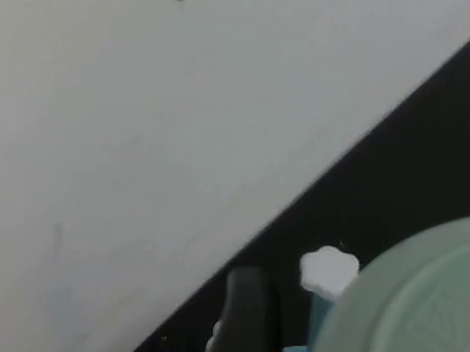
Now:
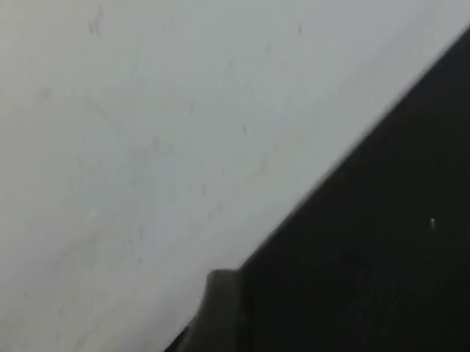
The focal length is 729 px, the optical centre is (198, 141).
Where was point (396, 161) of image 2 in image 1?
[333, 206]
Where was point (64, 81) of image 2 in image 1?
[123, 176]
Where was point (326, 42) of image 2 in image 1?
[279, 137]
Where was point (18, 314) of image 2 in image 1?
[97, 291]
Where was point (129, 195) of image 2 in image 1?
[155, 229]
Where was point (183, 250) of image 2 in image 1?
[188, 260]
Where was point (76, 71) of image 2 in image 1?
[128, 170]
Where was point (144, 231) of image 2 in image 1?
[165, 249]
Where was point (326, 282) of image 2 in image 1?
[278, 283]
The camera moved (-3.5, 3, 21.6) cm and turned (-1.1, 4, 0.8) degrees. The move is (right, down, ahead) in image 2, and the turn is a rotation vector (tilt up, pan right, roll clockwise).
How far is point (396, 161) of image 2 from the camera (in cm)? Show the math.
In image 1: (333, 206)
Lens distortion: small
With the camera's turn undone = (333, 206) rotated by (1.1, -4, -0.8) degrees = (282, 190)
Disparity in x = 282 − 396 = -114 px
Pixels from centre = 282 − 198 = 84 px
Depth = (focal length × move right − pixels from centre × move ahead) ÷ disparity = (729 × (-3.5) − 84 × 21.6) ÷ (-114) = (-2551.5 − 1814.4) ÷ (-114) = -4365.9 ÷ (-114) = 38.3 cm
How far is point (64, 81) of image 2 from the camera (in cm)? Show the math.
In image 1: (123, 176)
Lens distortion: small
With the camera's turn undone = (123, 176) rotated by (1.1, -4, -0.8) degrees = (72, 164)
Disparity in y = 164 − 81 = 83 px
Pixels from centre = 164 − 141 = 23 px
Depth = (focal length × move down − pixels from centre × move ahead) ÷ disparity = (729 × 3 − 23 × 21.6) ÷ 83 = (2187 − 496.8) ÷ 83 = 1690.2 ÷ 83 = 20.4 cm
